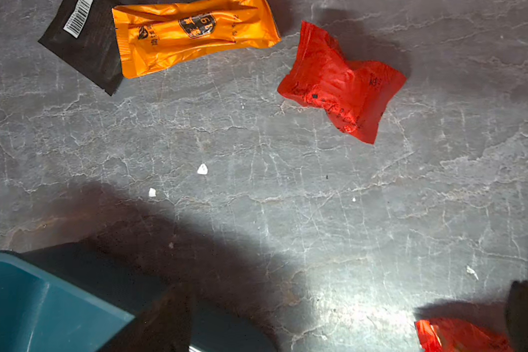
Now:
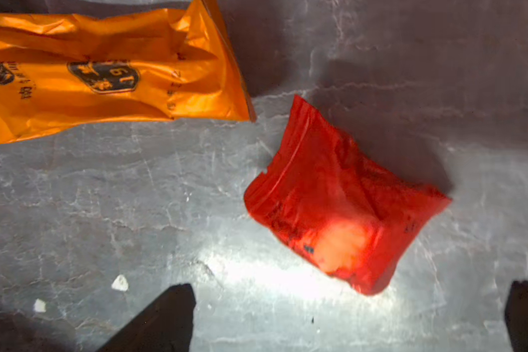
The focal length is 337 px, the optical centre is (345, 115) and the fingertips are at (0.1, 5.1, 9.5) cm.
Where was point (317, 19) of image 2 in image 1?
out of view
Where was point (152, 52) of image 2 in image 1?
[222, 9]
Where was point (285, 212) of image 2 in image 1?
[300, 83]
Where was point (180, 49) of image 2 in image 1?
[236, 7]
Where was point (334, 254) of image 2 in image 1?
[331, 95]
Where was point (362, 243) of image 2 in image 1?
[345, 86]
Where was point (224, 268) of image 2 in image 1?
[268, 149]
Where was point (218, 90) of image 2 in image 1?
[259, 21]
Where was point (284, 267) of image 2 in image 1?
[305, 142]
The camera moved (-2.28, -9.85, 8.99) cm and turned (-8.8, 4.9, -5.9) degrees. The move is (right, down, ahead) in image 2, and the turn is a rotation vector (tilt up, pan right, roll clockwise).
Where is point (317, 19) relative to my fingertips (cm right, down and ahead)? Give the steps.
In image 1: out of view, so can't triangulate
Depth ≈ 16.4 cm
Right of the camera ≈ -1.4 cm
Down from the camera ≈ -4.3 cm
From the fingertips = (right, down, depth) - fingertips = (-1.4, -4.3, 16.4) - (0.1, 5.1, 9.5) = (-1.5, -9.4, 6.9) cm
Between the fingers? no
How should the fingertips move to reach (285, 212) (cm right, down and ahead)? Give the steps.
In image 1: (300, 83)
Lens distortion: small
Corrected for the turn = (300, 83) rotated by (8.8, -4.9, 5.9) degrees = (275, 22)
Shift in y = 22 - 212 = -190 px
Pixels from centre = 22 - 115 = -93 px
Depth = (focal length * move down - pixels from centre * move ahead) / shift = (337 * (-9.85) - (-93) * 8.99) / (-190) = (-3319.45 - (-836.07)) / (-190) = -2483.38 / (-190) = 13.1 cm
Right of the camera ≈ -2.3 cm
Down from the camera ≈ 3.5 cm
From the fingertips = (right, down, depth) - fingertips = (-2.3, 3.5, 13.1) - (0.1, 5.1, 9.5) = (-2.4, -1.6, 3.6) cm
Between the fingers? no
